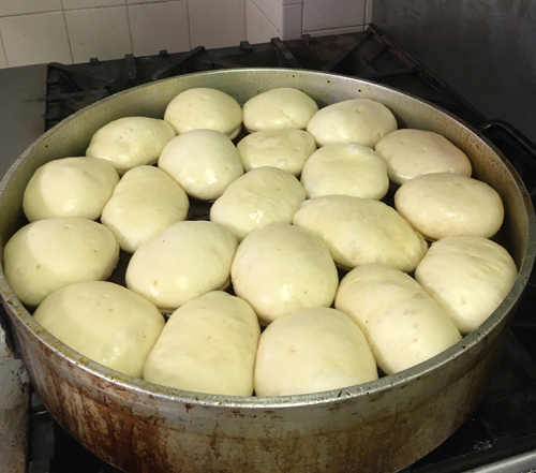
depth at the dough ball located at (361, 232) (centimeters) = 73
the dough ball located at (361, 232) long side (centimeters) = 12
